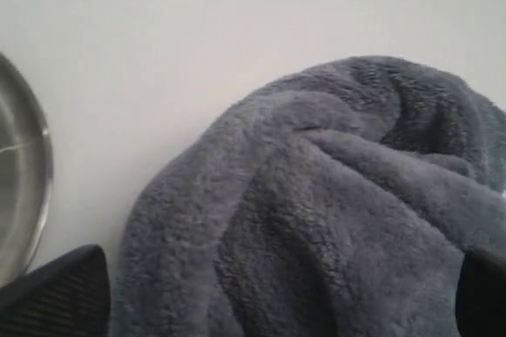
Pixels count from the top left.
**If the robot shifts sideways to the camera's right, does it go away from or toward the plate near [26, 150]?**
Away from.

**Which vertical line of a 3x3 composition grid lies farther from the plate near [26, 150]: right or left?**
Right.

